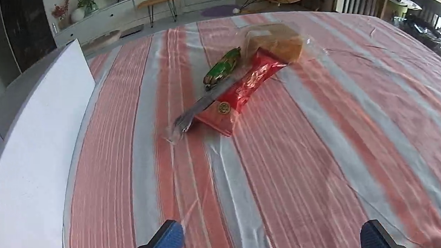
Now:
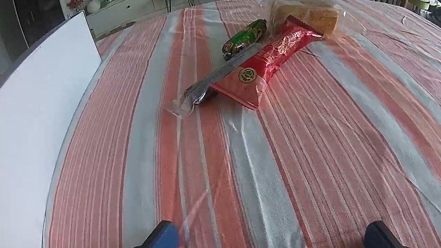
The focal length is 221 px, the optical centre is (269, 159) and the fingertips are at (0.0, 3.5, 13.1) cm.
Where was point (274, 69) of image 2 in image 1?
[245, 101]
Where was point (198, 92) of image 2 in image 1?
[185, 122]
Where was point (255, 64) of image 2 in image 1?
[229, 98]
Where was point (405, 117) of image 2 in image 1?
[353, 133]
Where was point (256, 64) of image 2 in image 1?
[230, 98]
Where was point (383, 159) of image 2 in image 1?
[329, 170]
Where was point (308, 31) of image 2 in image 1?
[274, 62]
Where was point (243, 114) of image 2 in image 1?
[221, 139]
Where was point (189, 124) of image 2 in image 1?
[180, 148]
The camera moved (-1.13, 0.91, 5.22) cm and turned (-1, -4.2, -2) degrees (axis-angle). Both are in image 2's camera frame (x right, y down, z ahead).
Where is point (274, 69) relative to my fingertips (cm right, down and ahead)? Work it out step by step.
Same point in image 1: (245, 101)
Lens distortion: too large to triangulate
Estimated depth ≈ 17.8 cm
Right of the camera ≈ 0.4 cm
Down from the camera ≈ -7.7 cm
Offset = (right, down, depth) - fingertips = (0.4, -7.7, 17.8) - (0.0, 3.5, 13.1) = (0.4, -11.2, 4.7) cm
Is that point where the fingertips would close? no
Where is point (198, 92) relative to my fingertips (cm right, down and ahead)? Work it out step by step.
Same point in image 1: (185, 122)
Lens distortion: small
With the camera's turn undone = (185, 122) rotated by (1, 4.2, 2) degrees = (204, 116)
Parallax in y = 116 - 92 = 24 px
Pixels from centre = 116 - 159 = -43 px
Depth = (focal length · move down - pixels from centre · move ahead) / parallax = (221 · 0.91 - (-43) · 5.22) / 24 = (201.11 - (-224.46)) / 24 = 425.57 / 24 = 17.7 cm
Right of the camera ≈ -6.2 cm
Down from the camera ≈ -5.8 cm
Offset = (right, down, depth) - fingertips = (-6.2, -5.8, 17.7) - (0.0, 3.5, 13.1) = (-6.2, -9.3, 4.6) cm
Is that point where the fingertips would close? no
